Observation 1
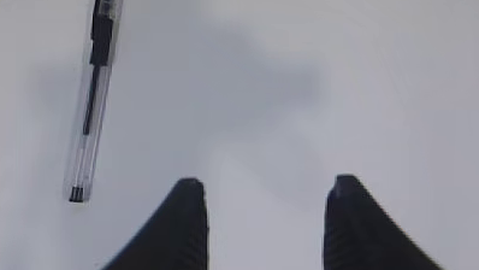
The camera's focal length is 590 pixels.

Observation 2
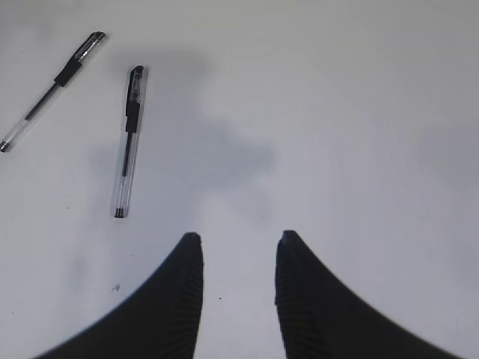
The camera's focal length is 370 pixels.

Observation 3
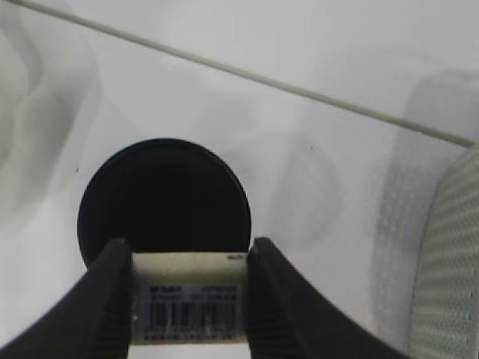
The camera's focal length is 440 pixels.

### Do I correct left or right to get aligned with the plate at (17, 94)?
Left

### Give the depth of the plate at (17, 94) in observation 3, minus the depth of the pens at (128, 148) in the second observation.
-0.053 m

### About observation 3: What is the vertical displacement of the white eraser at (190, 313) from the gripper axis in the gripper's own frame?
Down: 0.009 m

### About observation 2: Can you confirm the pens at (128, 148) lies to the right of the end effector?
No

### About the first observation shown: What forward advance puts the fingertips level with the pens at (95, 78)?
0.232 m

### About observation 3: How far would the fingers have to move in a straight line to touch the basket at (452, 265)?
0.201 m

